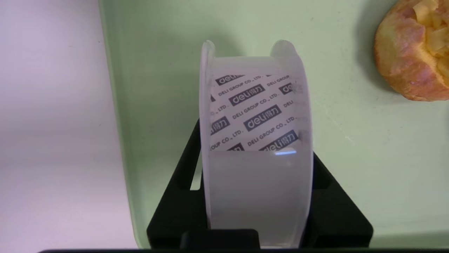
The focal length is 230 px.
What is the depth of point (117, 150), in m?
0.178
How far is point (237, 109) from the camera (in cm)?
7.9
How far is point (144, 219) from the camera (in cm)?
18.6
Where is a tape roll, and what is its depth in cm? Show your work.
Location: (257, 147)
Edges: (201, 146), (312, 142)
Size in pixels = sqrt((312 - 201)^2 + (146 - 142)^2) = 111 px
Actual size: about 3.7 cm
Depth = focal length * actual size / size in pixels = 230 * 3.7 / 111 = 7.7 cm
